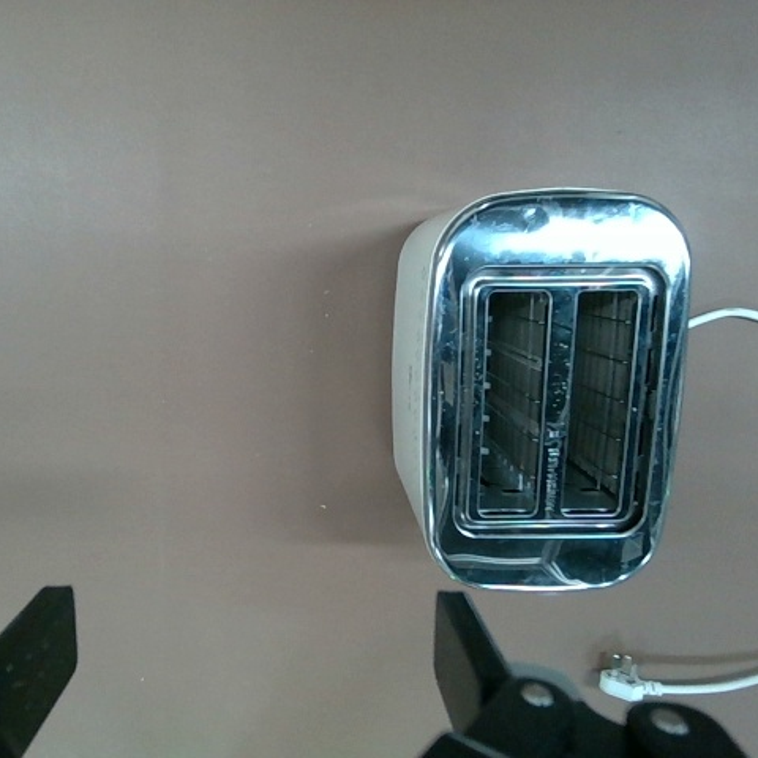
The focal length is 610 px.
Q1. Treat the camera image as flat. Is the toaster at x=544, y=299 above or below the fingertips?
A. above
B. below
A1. A

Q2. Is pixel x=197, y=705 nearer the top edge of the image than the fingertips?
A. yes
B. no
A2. B

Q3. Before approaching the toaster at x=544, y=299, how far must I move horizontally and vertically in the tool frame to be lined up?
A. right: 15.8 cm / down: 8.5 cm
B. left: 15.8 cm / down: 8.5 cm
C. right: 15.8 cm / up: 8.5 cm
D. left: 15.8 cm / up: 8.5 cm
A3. C

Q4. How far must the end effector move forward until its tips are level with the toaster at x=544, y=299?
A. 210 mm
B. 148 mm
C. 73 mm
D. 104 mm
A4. A

